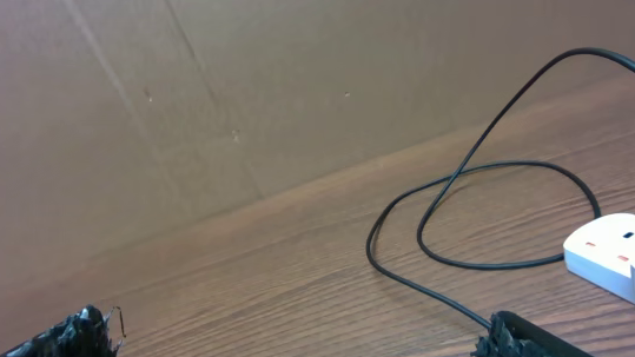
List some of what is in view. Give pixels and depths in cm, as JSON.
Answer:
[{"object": "plain brown wall", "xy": [283, 60], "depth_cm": 56.9}]

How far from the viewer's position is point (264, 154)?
2.062ft

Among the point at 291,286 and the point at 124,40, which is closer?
the point at 291,286

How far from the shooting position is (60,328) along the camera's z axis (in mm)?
74

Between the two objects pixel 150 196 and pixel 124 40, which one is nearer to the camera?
pixel 124 40

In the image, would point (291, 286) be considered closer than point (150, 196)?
Yes

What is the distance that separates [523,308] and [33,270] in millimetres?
860

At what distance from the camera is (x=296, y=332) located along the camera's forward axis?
350 mm

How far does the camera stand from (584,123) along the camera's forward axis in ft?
1.580

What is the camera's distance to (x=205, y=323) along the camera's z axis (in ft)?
1.350

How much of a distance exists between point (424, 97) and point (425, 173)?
13.3 centimetres

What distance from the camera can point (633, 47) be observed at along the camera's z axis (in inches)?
21.68

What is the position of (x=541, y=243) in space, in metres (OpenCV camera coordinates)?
(0.196, 0.057, 0.338)

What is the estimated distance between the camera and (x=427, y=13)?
540 mm

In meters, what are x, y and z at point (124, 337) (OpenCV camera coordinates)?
(-0.232, 0.191, 0.444)

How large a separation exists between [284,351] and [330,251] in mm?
136

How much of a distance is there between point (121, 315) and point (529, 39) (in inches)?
26.62

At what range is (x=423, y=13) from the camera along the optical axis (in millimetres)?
540
